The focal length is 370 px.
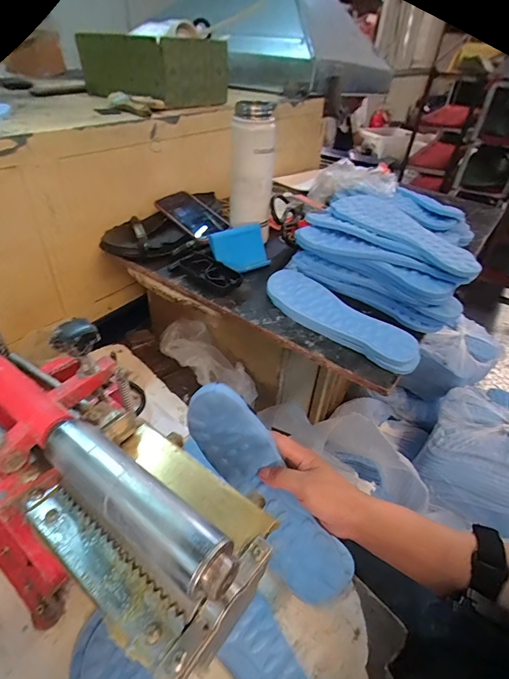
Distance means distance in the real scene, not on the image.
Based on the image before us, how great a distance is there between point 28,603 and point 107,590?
0.241 metres

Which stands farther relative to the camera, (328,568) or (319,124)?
(319,124)

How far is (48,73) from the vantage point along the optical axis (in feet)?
3.978

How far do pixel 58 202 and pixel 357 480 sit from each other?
798mm

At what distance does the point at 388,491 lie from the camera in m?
0.884

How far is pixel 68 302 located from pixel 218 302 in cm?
31.1

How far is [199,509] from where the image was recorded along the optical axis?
0.977 ft

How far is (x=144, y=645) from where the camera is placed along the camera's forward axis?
227mm

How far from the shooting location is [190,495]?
1.011ft

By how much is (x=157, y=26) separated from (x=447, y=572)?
109.1 centimetres

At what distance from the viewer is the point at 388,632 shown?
41.5 centimetres

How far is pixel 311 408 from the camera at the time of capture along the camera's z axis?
39.47 inches

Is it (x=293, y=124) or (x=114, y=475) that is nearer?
(x=114, y=475)

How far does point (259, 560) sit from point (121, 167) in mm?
664

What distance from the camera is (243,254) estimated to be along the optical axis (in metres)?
0.633

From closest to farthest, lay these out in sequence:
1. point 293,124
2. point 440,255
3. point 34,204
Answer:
point 440,255 < point 34,204 < point 293,124

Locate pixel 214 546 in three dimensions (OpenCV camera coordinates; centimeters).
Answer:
(-2.4, 12.6, 22.7)

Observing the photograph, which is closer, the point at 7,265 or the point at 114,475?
the point at 114,475

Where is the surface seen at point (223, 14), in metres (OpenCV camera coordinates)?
(-0.098, -1.022, 1.169)

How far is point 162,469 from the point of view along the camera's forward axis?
32.8cm

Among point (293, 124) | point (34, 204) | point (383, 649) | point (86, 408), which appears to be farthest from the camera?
point (293, 124)

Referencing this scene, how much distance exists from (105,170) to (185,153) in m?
0.166

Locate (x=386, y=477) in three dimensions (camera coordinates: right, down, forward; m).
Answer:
(0.315, 0.331, 0.891)
